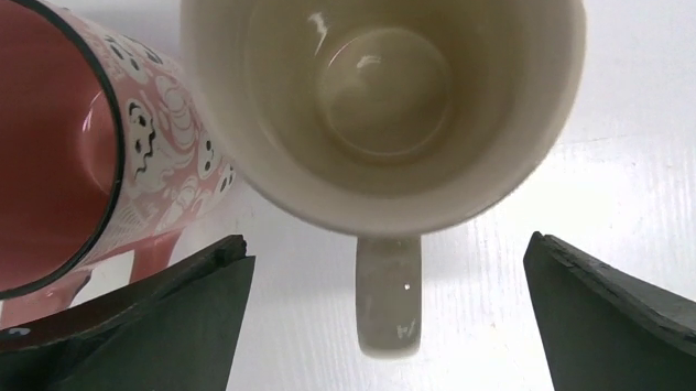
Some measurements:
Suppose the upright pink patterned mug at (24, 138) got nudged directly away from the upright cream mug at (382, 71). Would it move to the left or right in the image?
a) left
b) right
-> a) left
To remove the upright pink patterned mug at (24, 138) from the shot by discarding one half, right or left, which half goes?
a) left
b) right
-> a) left
